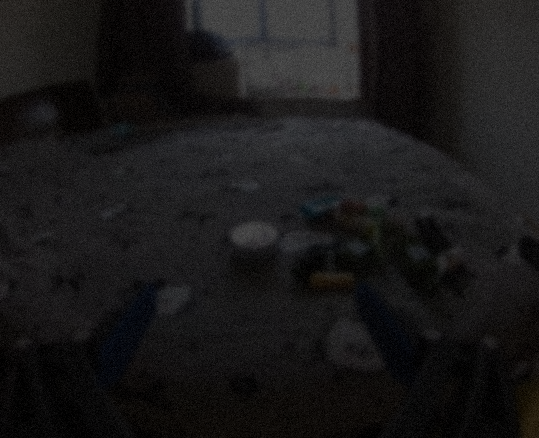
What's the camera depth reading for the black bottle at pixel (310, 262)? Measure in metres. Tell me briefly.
Depth: 0.312 metres.
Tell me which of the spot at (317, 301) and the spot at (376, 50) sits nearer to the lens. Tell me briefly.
The spot at (317, 301), it seems.
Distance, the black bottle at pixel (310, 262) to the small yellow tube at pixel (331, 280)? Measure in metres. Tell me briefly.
I'd say 0.037 metres.
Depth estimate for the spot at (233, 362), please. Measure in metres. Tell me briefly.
Its depth is about 0.218 metres.
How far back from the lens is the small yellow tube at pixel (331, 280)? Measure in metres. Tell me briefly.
Depth: 0.296 metres.
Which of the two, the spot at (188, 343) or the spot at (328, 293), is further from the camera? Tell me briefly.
The spot at (328, 293) is more distant.
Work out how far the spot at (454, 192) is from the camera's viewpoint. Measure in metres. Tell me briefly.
Roughly 0.510 metres.
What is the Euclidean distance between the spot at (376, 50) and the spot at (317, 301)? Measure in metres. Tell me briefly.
It's about 1.934 metres.
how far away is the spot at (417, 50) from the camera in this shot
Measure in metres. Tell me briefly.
Somewhere near 1.305 metres.
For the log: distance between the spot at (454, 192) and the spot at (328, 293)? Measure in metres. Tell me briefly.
I'd say 0.502 metres.
